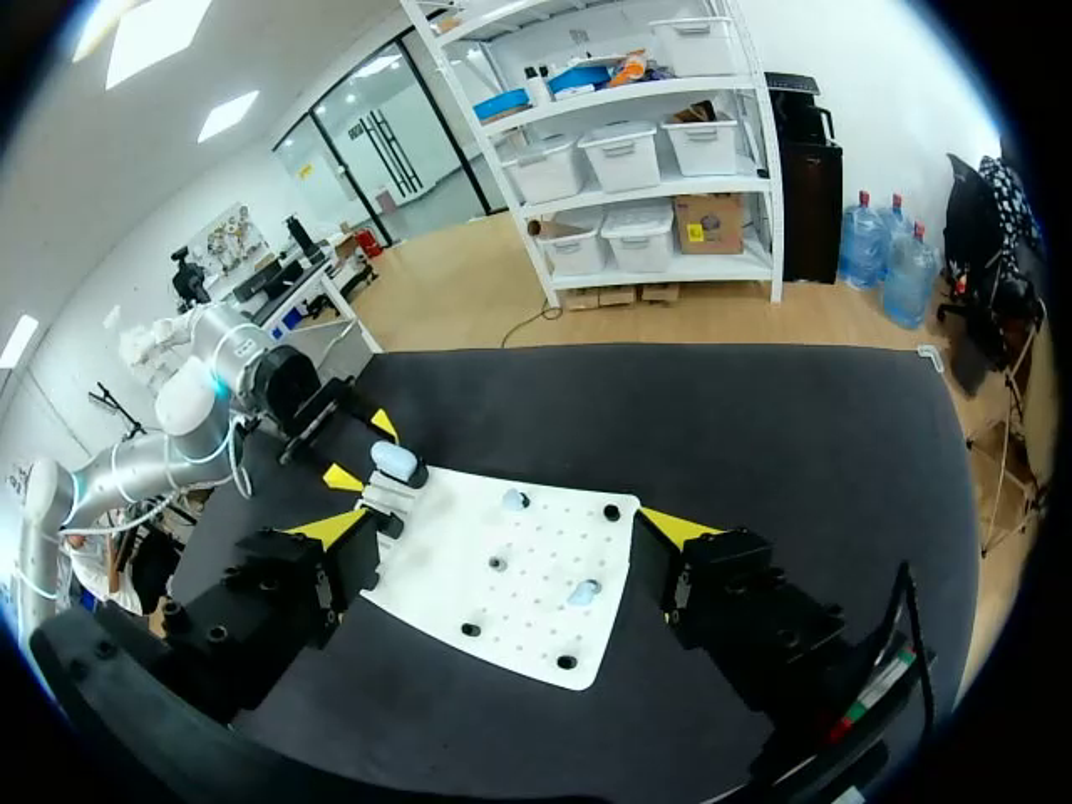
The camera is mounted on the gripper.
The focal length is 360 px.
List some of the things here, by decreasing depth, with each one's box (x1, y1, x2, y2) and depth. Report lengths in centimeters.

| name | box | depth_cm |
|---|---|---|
| cardboard box | [559, 288, 600, 312] | 174.9 |
| cardboard box | [598, 285, 636, 307] | 166.3 |
| white plastic storage bin | [541, 208, 610, 276] | 156.5 |
| cardboard box | [642, 283, 680, 302] | 155.6 |
| white plastic storage bin | [601, 199, 675, 273] | 134.5 |
| cardboard box | [675, 194, 744, 255] | 127.8 |
| white metal shelf | [551, 236, 774, 290] | 127.0 |
| white plastic storage bin | [502, 134, 585, 204] | 123.8 |
| light blue plastic object | [474, 89, 531, 121] | 111.8 |
| white plastic storage bin | [578, 122, 662, 193] | 107.0 |
| white metal shelf | [521, 154, 770, 218] | 97.7 |
| white plastic storage bin | [662, 114, 739, 176] | 97.3 |
| light blue plastic object | [370, 441, 419, 482] | 32.3 |
| white perforated board | [362, 467, 638, 690] | 25.1 |

